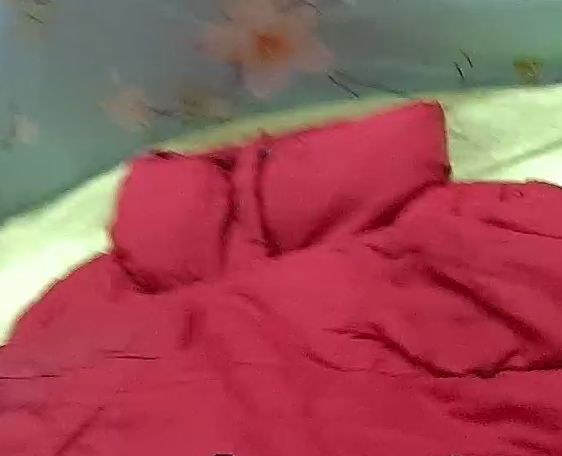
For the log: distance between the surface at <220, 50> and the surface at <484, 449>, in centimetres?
About 34.8 centimetres apart.
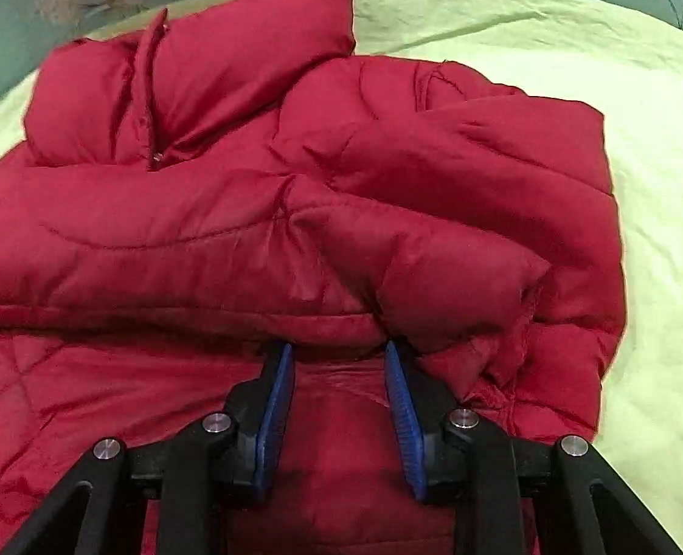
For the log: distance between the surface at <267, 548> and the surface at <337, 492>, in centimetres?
About 2.6 centimetres apart.
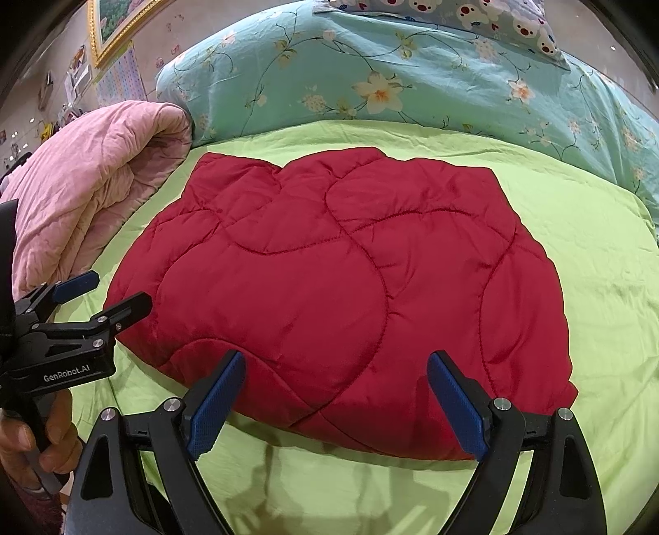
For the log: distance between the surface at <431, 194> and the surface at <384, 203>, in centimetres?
About 4.9 centimetres apart.
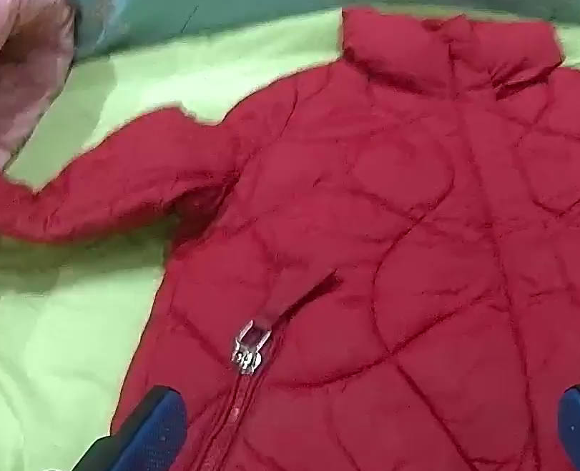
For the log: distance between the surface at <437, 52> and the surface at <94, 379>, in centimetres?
About 44.8 centimetres apart.
